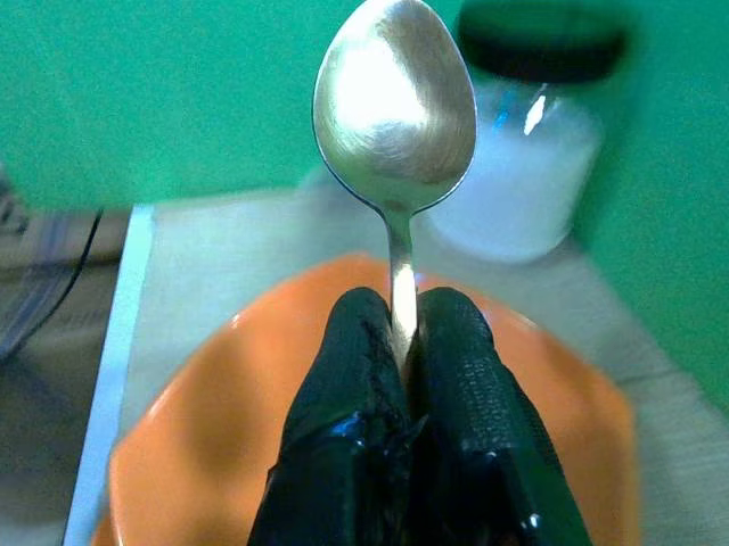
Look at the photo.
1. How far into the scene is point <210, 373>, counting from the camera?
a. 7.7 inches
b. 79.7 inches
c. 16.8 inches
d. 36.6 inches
a
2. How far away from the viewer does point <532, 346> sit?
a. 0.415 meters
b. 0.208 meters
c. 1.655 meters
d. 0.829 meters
b
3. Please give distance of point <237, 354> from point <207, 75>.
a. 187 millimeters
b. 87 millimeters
a
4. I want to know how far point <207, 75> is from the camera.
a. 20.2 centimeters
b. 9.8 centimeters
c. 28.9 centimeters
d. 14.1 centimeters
c
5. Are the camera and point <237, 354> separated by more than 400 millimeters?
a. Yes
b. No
b
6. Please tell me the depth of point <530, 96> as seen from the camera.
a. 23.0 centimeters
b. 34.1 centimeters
a
